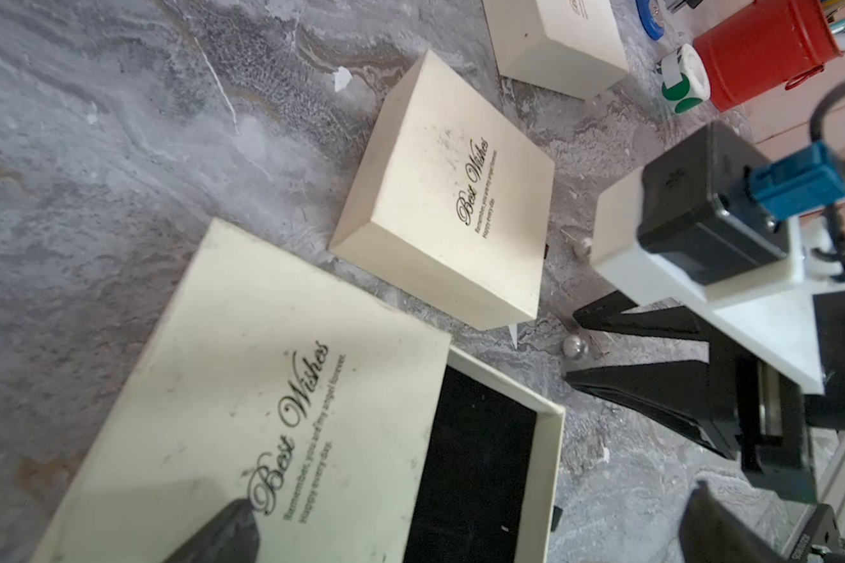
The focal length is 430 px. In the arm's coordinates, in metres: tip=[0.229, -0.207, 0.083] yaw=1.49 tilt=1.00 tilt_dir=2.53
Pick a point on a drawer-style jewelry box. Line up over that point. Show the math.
Drawer-style jewelry box: pixel (263, 408)
Spot straight below the gripper: (393, 495)
Offset right in the picture ≈ -0.037 m
Offset up in the picture ≈ 0.020 m
Picture right, in the arm's axes = (cos(yaw), sin(yaw)) = (cos(1.49), sin(1.49)) = (0.081, 0.997)
Picture up, in the arm's axes = (-sin(yaw), cos(yaw)) = (-0.997, 0.081)
Move = offset right * picture right + offset up * picture up = -0.037 * (0.081, 0.997) + 0.020 * (-0.997, 0.081) = (-0.023, -0.035) m
Target = tip + move = (0.229, -0.207) + (-0.023, -0.035) = (0.206, -0.242) m
Distance to move = sqrt((-0.023)^2 + (-0.035)^2) = 0.042 m
Lined up before the move (within 0.02 m)? 0.042 >= 0.02, so no
